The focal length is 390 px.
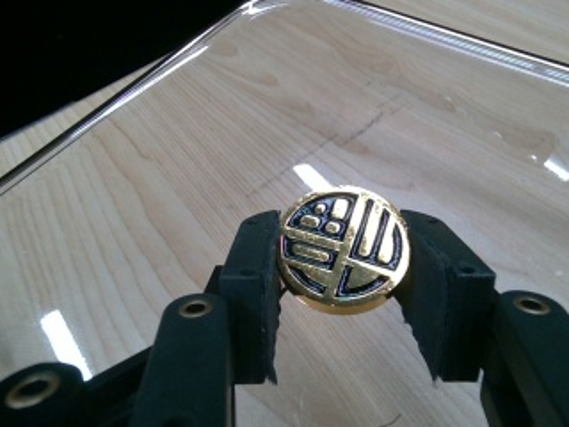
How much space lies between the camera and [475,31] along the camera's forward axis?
0.255m

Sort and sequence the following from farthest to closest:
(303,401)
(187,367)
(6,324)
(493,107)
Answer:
(493,107) > (6,324) > (303,401) > (187,367)

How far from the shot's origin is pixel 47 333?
0.181m

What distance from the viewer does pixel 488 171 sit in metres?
0.191

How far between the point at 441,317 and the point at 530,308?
0.015m

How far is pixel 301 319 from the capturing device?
0.539ft

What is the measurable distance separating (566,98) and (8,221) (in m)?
0.323

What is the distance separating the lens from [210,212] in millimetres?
204

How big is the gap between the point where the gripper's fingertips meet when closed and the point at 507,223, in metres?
0.108

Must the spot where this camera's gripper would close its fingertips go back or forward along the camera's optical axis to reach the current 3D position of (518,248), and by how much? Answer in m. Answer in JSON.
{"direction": "forward", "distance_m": 0.054}

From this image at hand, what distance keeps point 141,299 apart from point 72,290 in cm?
3.8

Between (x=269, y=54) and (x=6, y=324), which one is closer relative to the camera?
(x=6, y=324)

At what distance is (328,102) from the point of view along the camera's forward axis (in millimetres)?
237

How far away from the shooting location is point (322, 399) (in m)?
0.146

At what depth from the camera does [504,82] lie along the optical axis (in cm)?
22.5

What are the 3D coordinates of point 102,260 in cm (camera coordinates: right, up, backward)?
(-9.1, -2.4, -19.8)

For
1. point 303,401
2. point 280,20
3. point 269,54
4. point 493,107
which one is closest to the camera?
point 303,401

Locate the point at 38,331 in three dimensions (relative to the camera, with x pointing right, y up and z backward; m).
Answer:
(-0.112, -0.054, -0.182)

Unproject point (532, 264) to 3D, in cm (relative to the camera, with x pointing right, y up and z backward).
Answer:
(10.8, -2.2, -16.1)

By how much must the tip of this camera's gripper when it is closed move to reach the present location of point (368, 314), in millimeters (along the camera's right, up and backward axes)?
(21, -36, -49)

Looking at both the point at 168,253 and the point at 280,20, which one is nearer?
the point at 168,253

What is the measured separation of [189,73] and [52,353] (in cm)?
19.2

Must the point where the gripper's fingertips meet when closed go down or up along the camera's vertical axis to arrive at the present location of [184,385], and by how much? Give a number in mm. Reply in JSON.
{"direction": "down", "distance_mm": 16}

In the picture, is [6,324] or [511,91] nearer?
[6,324]

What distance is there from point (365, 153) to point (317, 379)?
118 mm

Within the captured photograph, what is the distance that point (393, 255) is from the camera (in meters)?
0.085
